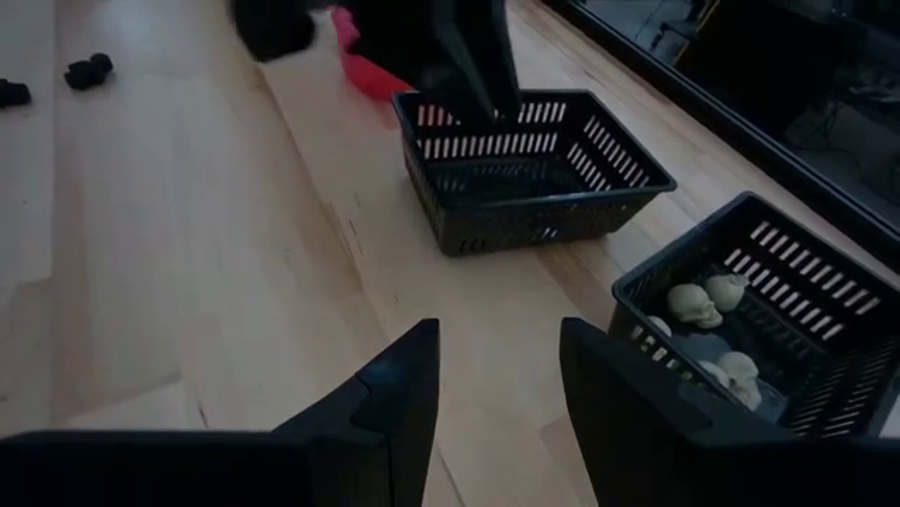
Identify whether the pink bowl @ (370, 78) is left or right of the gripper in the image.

Left

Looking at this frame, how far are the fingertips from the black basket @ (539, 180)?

247 mm

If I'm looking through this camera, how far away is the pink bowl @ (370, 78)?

367 mm

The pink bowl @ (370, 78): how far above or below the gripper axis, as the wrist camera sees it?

Up 60 mm

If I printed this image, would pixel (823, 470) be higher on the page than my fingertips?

No

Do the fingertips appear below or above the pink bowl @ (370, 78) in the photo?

Below

